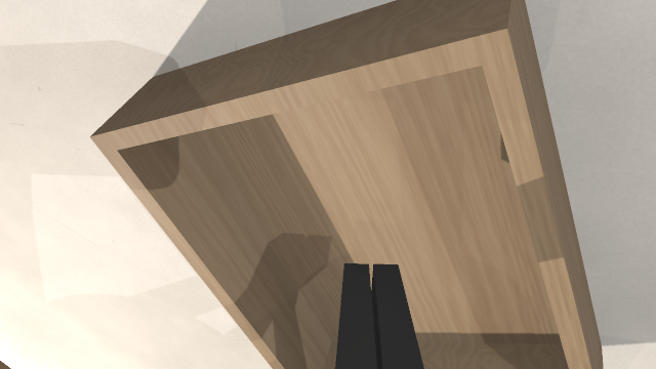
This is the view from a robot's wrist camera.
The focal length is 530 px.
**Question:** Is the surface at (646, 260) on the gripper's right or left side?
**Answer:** Right.

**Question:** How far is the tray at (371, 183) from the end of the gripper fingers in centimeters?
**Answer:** 3.1 cm.

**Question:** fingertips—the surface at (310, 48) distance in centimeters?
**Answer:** 5.5 cm.

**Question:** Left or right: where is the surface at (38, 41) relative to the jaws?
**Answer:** Left.

